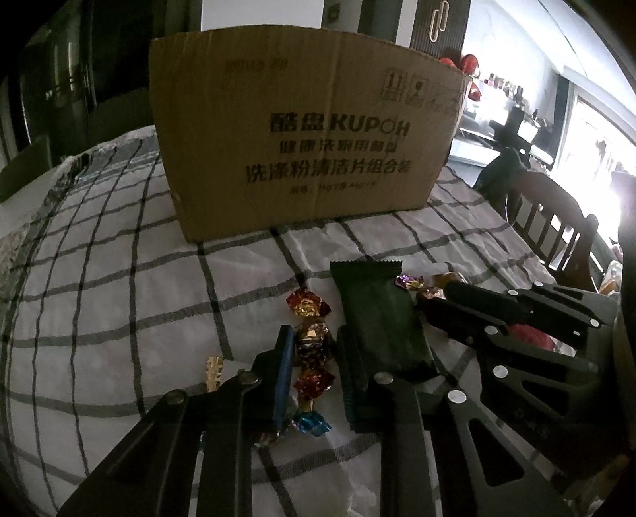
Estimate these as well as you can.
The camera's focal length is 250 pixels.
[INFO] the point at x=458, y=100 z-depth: 5.3 in
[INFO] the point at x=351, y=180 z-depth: 6.8 in
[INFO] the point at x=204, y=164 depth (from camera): 4.9 in
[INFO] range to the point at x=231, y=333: 5.1 in
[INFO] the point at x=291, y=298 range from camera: 5.5 in
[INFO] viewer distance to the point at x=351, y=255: 7.0 in
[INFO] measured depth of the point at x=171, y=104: 3.5 in
